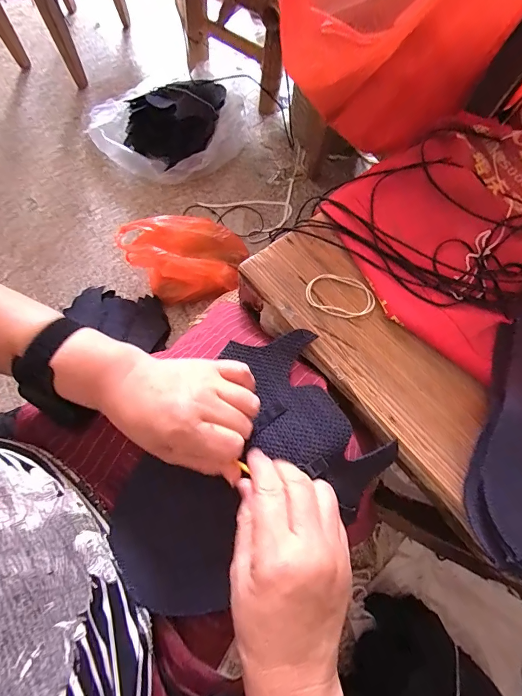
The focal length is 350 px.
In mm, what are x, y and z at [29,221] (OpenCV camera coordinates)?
(-583, -324, 883)

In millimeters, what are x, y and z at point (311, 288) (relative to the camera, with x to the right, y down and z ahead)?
(54, -65, 369)

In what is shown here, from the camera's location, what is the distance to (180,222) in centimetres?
78.8

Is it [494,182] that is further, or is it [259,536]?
[494,182]

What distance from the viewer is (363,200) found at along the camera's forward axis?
0.394 m

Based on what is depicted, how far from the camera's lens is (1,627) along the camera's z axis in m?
0.185

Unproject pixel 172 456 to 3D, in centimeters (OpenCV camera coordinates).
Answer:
(-7.0, 8.4, 28.6)

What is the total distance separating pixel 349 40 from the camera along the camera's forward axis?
1.017 feet

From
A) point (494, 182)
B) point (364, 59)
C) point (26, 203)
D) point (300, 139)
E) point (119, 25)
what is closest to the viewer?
point (364, 59)

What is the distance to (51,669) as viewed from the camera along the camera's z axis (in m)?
0.193

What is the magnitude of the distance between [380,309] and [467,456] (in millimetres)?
159

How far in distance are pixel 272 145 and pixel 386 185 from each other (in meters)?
0.729

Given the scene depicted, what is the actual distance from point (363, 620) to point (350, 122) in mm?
855

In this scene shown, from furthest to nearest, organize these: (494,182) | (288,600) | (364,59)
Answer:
(494,182)
(364,59)
(288,600)

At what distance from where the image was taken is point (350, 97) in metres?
0.446

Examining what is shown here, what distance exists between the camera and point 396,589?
0.692m

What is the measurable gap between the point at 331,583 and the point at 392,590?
0.587 metres

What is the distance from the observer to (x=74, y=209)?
2.943ft

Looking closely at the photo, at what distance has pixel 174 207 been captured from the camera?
0.916m

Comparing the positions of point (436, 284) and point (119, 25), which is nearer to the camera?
point (436, 284)

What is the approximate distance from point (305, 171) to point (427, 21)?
2.094 feet

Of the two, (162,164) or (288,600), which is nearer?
(288,600)

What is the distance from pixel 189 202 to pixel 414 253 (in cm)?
71.0
